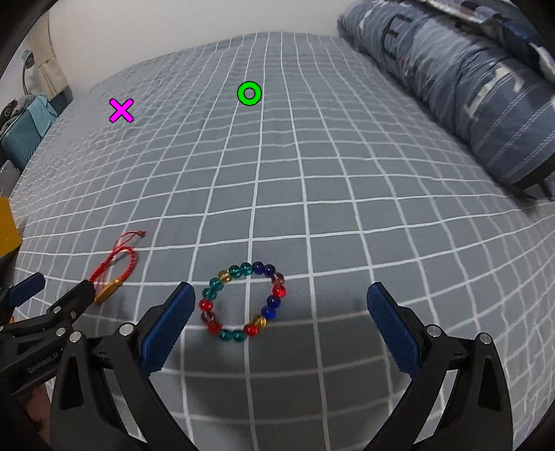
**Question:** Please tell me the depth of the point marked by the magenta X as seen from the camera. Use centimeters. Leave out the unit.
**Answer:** 42.0

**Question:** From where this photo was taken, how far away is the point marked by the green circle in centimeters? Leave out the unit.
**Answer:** 38.6

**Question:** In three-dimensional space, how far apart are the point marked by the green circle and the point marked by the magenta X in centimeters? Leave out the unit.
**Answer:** 40.6

